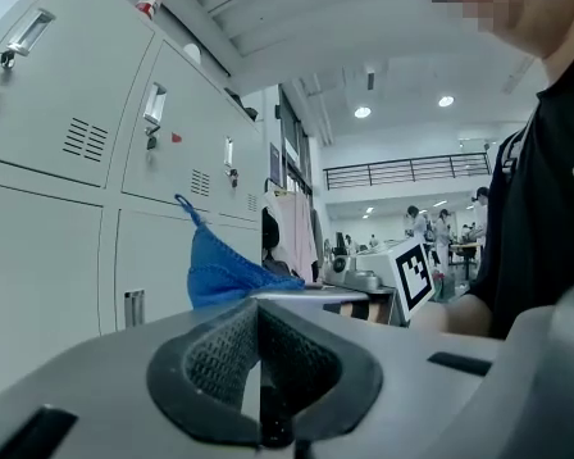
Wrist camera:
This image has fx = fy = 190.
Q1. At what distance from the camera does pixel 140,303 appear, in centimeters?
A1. It's about 29.3 cm away.

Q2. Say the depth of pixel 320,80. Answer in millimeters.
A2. Depth: 3605 mm.

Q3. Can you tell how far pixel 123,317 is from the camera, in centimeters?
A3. The depth is 25.7 cm.

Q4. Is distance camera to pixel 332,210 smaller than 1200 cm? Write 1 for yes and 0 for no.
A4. 1

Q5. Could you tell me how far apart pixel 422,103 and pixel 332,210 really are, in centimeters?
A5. ~406.5 cm

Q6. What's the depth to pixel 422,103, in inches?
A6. It's about 163.4 in away.

